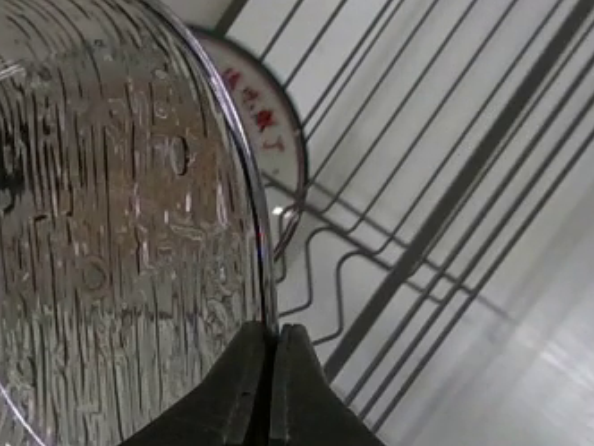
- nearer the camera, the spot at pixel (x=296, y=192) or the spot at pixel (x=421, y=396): the spot at pixel (x=421, y=396)
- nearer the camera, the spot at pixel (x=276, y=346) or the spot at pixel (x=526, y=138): the spot at pixel (x=276, y=346)
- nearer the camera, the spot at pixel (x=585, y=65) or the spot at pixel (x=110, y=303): the spot at pixel (x=110, y=303)
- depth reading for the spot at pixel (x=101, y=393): 7.1 in
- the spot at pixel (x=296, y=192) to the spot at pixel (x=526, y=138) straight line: 6.2 in
